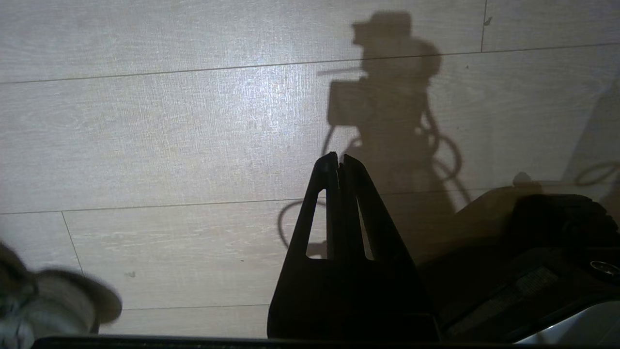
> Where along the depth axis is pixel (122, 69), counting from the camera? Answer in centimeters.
43.8cm.
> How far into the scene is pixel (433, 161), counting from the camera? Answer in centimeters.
It's roughly 47.8cm from the lens.
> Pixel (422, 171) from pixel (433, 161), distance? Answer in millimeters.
21mm or so.
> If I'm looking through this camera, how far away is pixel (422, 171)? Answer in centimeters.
Close to 48.3cm.
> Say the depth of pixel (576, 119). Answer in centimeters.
About 45.5cm.
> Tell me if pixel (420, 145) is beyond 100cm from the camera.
nope
